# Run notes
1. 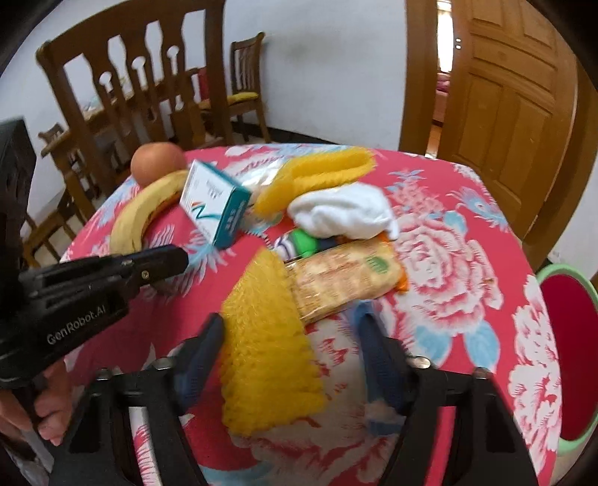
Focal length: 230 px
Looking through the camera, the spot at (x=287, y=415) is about 9.2 cm away.
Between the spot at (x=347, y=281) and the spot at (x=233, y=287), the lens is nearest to the spot at (x=347, y=281).
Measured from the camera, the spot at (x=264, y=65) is 121.5 cm away.
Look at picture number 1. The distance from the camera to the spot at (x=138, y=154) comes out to 22.0 cm.
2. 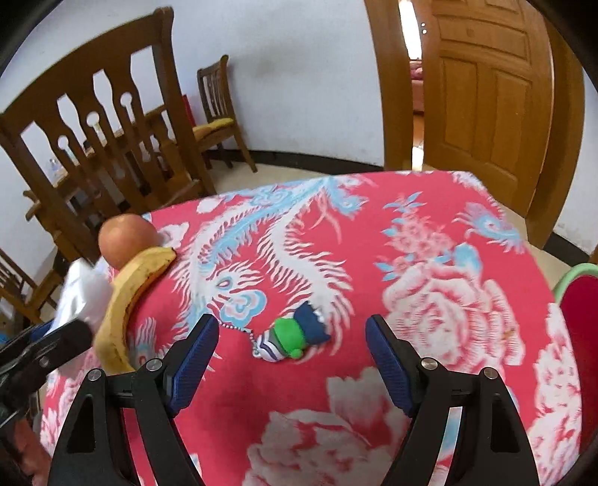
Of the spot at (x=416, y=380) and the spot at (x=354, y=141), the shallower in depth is the spot at (x=416, y=380).
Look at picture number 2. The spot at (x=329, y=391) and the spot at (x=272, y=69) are 147.7 cm apart.
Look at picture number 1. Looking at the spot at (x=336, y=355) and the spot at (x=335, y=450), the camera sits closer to the spot at (x=335, y=450).
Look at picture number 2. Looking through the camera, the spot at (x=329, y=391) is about 11.7 cm away.
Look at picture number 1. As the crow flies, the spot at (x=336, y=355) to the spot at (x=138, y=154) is 30.0 cm.
